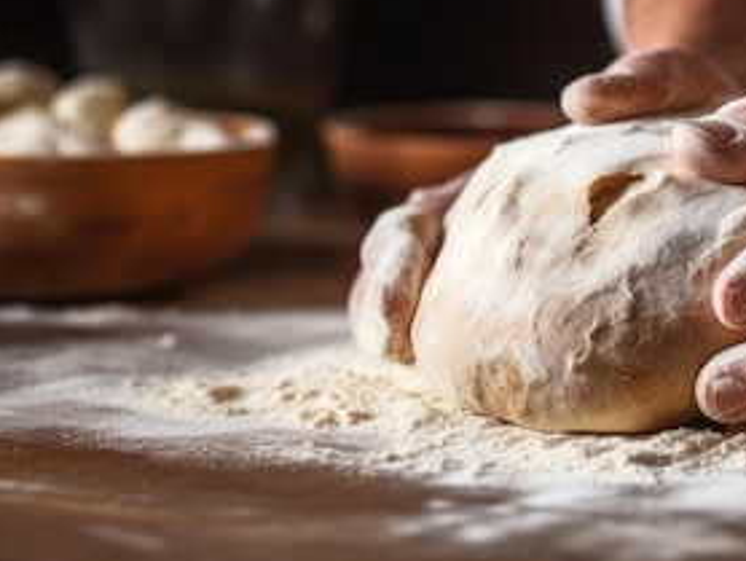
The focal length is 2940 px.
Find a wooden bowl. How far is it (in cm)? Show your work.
Position in the image: (419, 143)
Endpoints: (328, 167), (559, 108)
Size in pixels = √((559 − 328)² + (167 − 108)²) = 238 px
Actual size ≈ 13.7 cm
Distance from the camera = focal length × actual size / size in pixels = 2940 × 13.7 / 238 = 169.2 cm
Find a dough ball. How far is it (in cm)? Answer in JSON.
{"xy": [589, 280], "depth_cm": 121.0}
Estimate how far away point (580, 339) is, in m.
1.20
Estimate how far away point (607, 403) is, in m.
1.20
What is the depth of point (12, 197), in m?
1.48
